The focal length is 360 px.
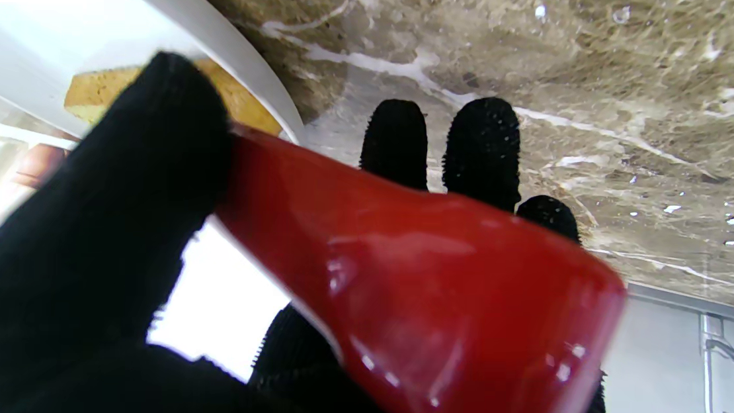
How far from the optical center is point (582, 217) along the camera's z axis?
263mm

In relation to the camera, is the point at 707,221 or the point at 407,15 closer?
the point at 407,15

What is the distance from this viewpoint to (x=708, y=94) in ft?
0.441

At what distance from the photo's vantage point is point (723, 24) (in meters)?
0.109

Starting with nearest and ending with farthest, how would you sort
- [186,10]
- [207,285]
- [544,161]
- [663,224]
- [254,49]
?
[186,10] < [254,49] < [544,161] < [663,224] < [207,285]

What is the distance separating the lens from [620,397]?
0.403 m

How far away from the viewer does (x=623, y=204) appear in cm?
22.8

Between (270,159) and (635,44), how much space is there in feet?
0.423

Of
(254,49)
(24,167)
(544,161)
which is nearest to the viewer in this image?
(254,49)

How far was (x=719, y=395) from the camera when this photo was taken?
1.286ft

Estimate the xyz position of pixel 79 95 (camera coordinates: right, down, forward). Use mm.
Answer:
(-196, -76, 240)

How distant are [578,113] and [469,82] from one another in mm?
51

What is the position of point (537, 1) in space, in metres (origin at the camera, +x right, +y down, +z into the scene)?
(0.057, -0.068, 0.119)

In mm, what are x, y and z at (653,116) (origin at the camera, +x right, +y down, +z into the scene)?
(120, -38, 152)

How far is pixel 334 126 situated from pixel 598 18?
6.10 inches

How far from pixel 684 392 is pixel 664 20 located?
46.2 centimetres

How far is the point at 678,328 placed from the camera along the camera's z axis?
423 mm

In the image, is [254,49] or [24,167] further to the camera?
[24,167]

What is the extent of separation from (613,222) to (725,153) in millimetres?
102

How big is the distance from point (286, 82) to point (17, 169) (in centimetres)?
66.8

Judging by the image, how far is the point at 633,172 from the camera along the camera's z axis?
193 mm

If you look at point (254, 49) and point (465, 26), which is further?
point (254, 49)

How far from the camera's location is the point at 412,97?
187 mm
